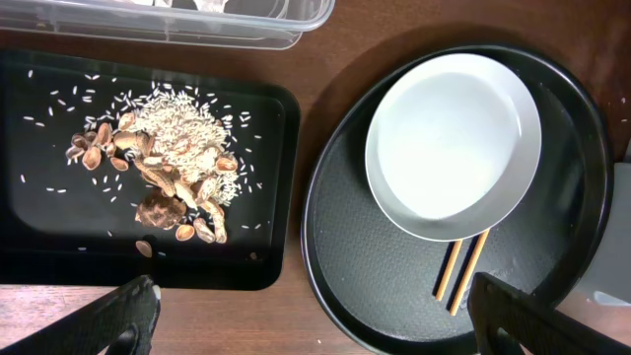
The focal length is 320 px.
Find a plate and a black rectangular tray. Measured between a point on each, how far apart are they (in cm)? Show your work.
Plate: pixel (454, 143), depth ~ 34.0 cm
Black rectangular tray: pixel (40, 237), depth ~ 29.4 cm
Offset in the image plane ~ 41.2 cm
Depth offset = 34.0 - 29.4 = 4.6 cm
Total distance = sqrt(offset in the image plane**2 + depth offset**2) = sqrt(41.2**2 + 4.6**2) = 41.5 cm
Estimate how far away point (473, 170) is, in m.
0.35
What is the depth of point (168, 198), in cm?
28.7
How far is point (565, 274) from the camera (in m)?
0.40
